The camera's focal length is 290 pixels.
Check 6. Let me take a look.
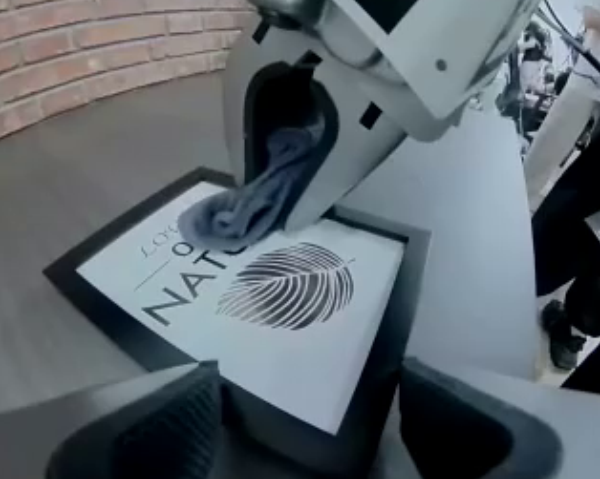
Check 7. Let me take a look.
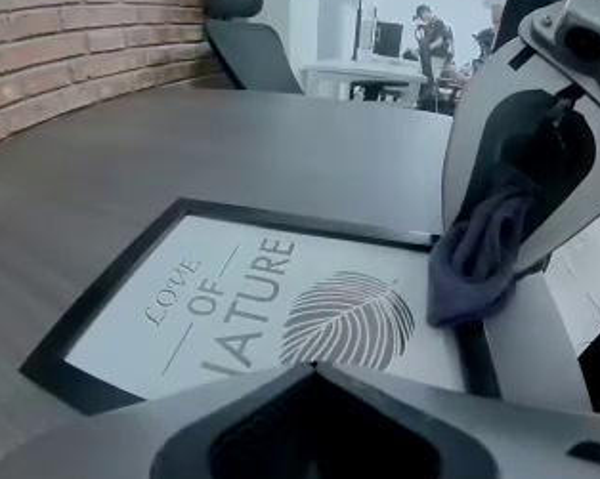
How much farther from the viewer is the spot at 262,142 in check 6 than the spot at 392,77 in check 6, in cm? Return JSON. {"value_cm": 7.1}
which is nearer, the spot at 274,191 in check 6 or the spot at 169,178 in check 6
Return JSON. {"value": "spot at 274,191 in check 6"}
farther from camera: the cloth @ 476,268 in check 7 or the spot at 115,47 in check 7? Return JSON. {"value": "spot at 115,47 in check 7"}
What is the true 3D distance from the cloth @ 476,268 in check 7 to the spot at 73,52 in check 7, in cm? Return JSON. {"value_cm": 80.1}
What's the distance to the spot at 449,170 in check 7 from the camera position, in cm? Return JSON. {"value_cm": 14.1}
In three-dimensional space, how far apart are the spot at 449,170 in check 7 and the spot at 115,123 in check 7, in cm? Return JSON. {"value_cm": 52.6}
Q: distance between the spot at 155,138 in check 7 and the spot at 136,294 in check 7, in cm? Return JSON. {"value_cm": 29.9}
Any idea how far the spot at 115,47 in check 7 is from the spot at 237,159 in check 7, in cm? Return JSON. {"value_cm": 61.5}
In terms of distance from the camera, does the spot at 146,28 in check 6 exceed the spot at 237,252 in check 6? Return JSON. {"value": true}
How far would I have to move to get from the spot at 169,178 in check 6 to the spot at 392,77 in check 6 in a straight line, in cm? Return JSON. {"value_cm": 23.3}
